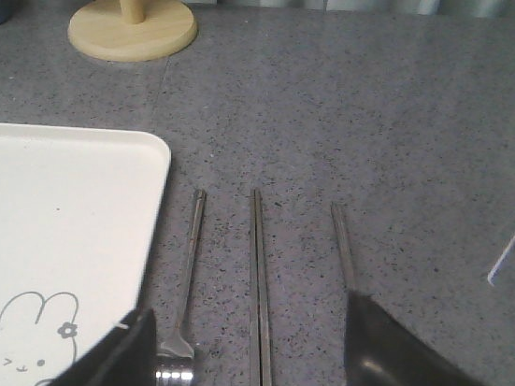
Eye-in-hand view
If someone who confuses left with right were asked to point at the object on the left here, which would they point at, the fork at 174,352 or the thin shiny utensil at 261,371?
the thin shiny utensil
Suppose the fork at 174,352 gets bumped rightward in the photo. Does that move it toward the centre?
yes
